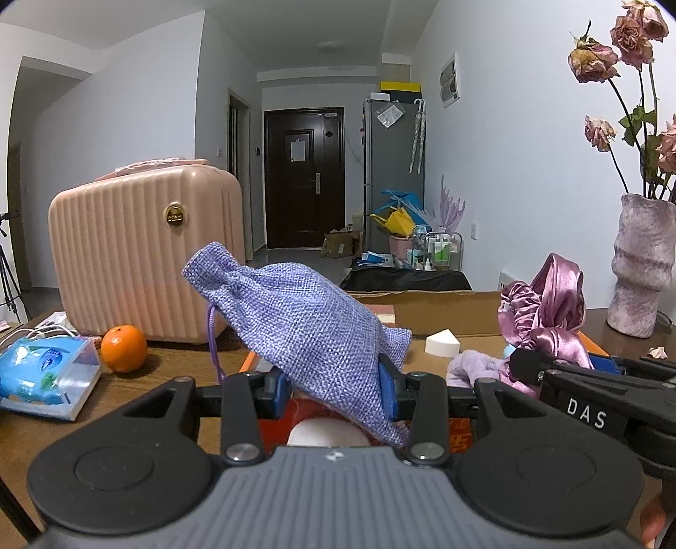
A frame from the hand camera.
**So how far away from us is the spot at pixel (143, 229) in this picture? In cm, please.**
34

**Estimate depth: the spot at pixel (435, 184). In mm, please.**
2419

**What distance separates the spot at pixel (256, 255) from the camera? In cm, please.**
428

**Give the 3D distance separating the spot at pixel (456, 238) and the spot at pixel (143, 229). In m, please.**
1.84

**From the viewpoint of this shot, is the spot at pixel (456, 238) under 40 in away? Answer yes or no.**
No.

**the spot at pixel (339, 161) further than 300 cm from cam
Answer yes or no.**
Yes.

